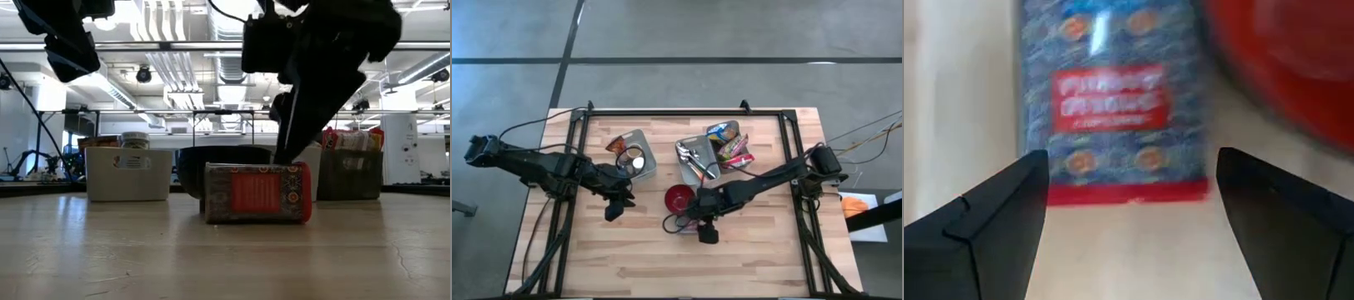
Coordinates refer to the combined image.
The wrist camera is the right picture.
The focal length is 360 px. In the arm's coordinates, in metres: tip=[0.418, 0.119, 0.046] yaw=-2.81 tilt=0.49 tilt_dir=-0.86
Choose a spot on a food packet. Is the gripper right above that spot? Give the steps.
Food packet: pixel (1109, 77)
Where the gripper would land: (1143, 167)
Gap right in the picture ~ -0.011 m
Gap up in the picture ~ 0.029 m
Picture right, in the arm's axes = (cos(yaw), sin(yaw)) = (cos(-2.81), sin(-2.81)) = (-0.946, -0.326)
Picture up, in the arm's axes = (-sin(yaw), cos(yaw)) = (0.326, -0.946)
Move = gap right * picture right + gap up * picture up = -0.011 * (-0.946, -0.326) + 0.029 * (0.326, -0.946) = (0.020, -0.024) m
Goal = tip + move = (0.418, 0.119) + (0.020, -0.024) = (0.438, 0.095) m
Length of the move = sqrt(0.020**2 + (-0.024)**2) = 0.031 m
Lined up (within 0.02 m)? 0.031 >= 0.02, so no
